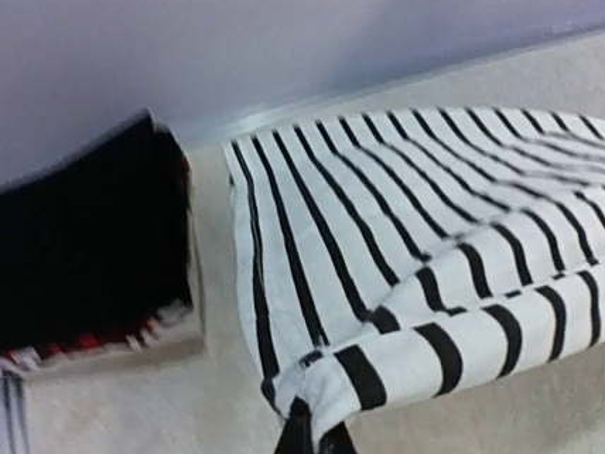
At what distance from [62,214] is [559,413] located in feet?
1.642

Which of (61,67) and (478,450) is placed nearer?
(478,450)

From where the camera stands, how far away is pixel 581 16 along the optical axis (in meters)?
0.652

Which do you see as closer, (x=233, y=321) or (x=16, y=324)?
(x=16, y=324)

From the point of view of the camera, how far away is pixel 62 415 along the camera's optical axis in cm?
41.9

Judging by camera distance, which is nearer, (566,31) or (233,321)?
(233,321)

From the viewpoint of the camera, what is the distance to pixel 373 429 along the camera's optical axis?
1.289 feet

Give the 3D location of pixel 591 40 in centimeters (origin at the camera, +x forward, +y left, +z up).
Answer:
(62.5, -45.8, 28.7)

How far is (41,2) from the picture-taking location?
399mm

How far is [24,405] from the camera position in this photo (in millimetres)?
427

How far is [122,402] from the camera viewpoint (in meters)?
0.425

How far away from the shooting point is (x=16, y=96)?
47.2 centimetres

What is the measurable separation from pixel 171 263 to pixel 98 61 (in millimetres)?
261

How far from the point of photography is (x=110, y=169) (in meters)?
0.447

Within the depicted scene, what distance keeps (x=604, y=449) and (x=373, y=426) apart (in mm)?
218

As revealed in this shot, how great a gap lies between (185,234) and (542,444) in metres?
0.376

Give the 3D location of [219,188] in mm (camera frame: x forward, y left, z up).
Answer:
(544, 95, 43)

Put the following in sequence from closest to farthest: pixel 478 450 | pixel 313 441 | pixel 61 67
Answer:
1. pixel 313 441
2. pixel 478 450
3. pixel 61 67

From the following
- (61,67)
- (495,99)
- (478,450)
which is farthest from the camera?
(495,99)

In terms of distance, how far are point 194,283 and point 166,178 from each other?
107 mm

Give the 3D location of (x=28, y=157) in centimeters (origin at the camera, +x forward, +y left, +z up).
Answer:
(54.5, 35.1, 8.3)

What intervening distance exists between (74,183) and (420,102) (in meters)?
0.419

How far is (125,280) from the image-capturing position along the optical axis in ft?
1.231
